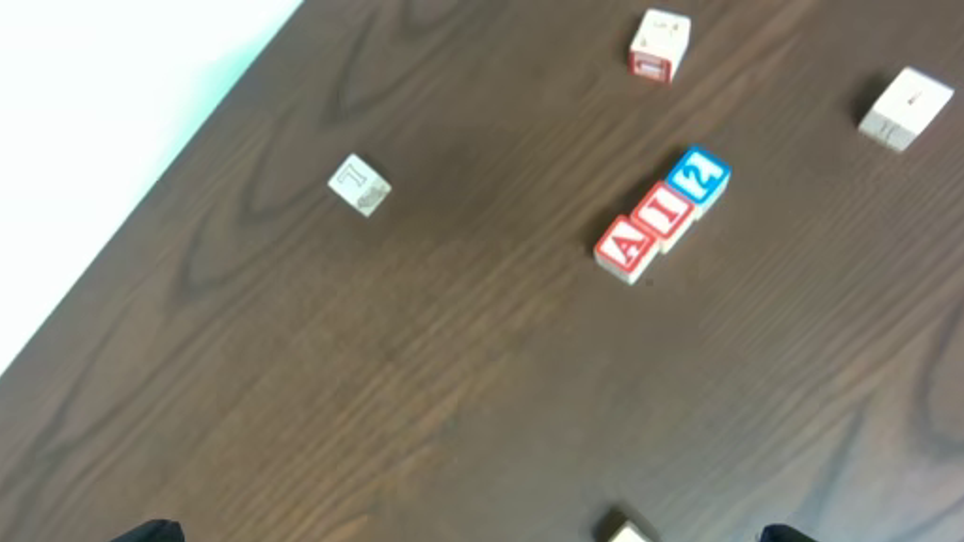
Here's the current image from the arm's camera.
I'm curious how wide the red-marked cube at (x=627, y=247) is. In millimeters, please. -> 32 millimetres.
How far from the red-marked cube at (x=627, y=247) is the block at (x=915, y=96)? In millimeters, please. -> 185 millimetres.
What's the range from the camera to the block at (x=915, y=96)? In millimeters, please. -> 355 millimetres.
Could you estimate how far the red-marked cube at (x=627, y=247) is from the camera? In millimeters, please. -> 390 millimetres.
